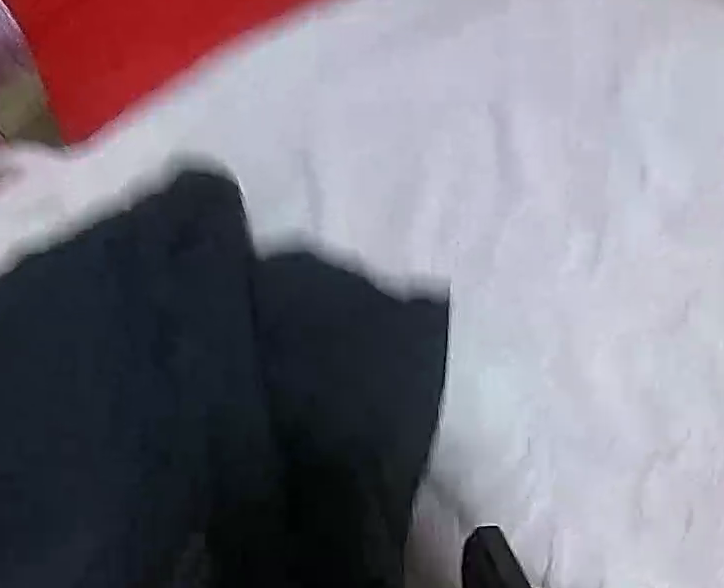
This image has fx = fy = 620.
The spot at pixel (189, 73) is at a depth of 62.2cm.
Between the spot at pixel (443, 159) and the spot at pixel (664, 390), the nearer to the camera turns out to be the spot at pixel (664, 390).
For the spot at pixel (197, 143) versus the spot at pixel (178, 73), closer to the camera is the spot at pixel (197, 143).
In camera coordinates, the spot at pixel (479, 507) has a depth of 18.8cm.
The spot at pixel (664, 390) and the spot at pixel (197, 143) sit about 40.7cm from each other.
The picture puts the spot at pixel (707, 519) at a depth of 15.7cm.
